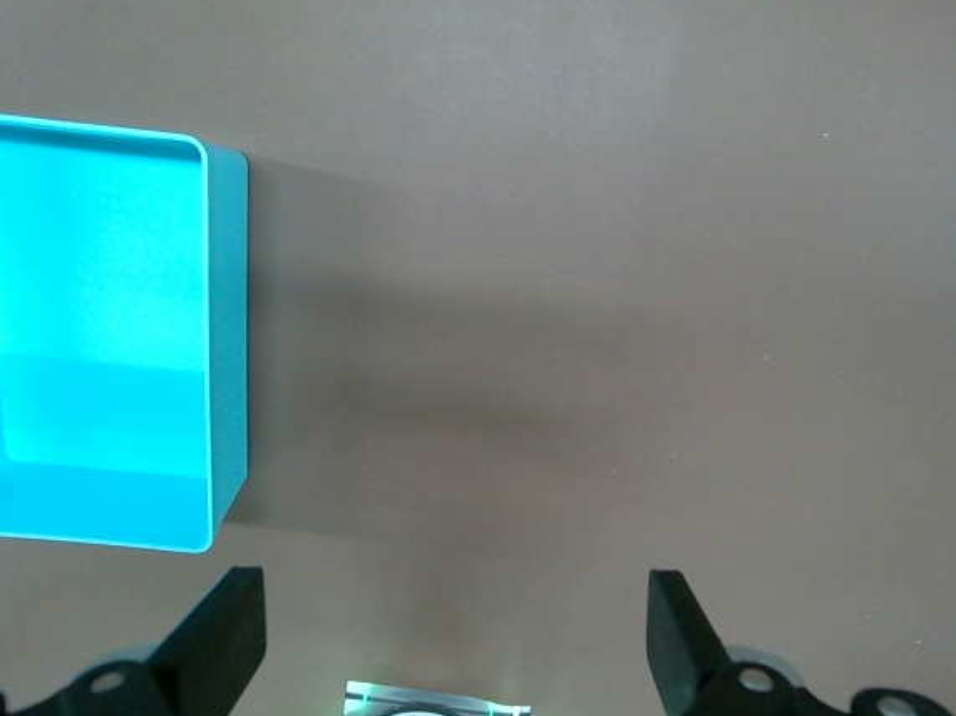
* **the bin at x=230, y=350 left or right of hand:** left
* **the bin at x=230, y=350 depth (from camera) (metres):** 0.524
